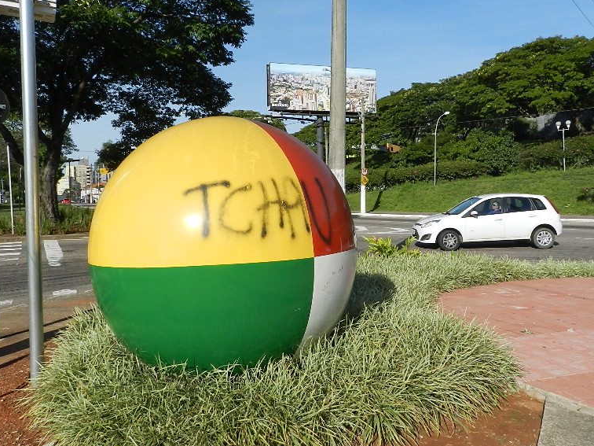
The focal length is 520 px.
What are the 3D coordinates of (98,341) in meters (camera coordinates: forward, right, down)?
(4.04, -1.56, 0.93)

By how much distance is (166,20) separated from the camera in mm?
17953

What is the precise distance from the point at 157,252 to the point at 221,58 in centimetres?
1706

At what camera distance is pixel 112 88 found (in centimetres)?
2130

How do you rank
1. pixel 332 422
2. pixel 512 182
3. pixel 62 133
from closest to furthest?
pixel 332 422 → pixel 62 133 → pixel 512 182

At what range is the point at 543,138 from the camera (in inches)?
1755

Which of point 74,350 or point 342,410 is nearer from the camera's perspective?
point 342,410

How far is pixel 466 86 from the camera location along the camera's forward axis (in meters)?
49.2

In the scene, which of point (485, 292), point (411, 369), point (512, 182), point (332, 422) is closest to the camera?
point (332, 422)

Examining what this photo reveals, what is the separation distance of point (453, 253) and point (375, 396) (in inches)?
278

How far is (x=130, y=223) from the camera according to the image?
10.9 feet

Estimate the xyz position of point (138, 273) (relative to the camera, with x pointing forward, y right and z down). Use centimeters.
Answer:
(325, -100, 32)

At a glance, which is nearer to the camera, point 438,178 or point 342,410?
point 342,410

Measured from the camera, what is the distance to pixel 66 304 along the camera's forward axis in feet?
24.8

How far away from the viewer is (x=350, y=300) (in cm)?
543

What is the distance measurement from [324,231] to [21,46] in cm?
277

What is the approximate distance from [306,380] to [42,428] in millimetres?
1715

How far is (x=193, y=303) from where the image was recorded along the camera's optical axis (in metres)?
3.19

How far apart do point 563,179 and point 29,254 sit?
34.9 metres

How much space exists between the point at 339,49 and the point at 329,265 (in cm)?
583

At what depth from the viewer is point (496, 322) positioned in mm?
6216

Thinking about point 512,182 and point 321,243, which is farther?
point 512,182

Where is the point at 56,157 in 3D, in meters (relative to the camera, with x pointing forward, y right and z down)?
(19.61, -9.20, -2.49)
